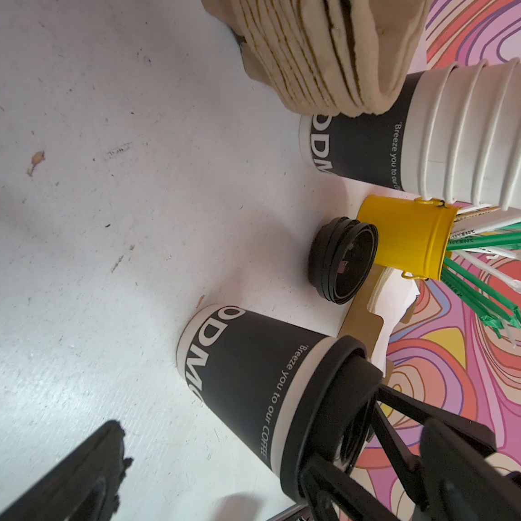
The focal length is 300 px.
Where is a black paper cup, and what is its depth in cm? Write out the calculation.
Location: (285, 381)
Edge pixels: (231, 430), (332, 337)
Size in the image = √((332 − 231)² + (430 − 337)²) = 137 px
Actual size ≈ 7.7 cm
Distance = focal length × actual size ÷ size in the image = 300 × 7.7 ÷ 137 = 16.9 cm
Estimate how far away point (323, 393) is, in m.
0.151
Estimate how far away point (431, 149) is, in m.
0.199
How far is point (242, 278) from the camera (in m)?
0.252
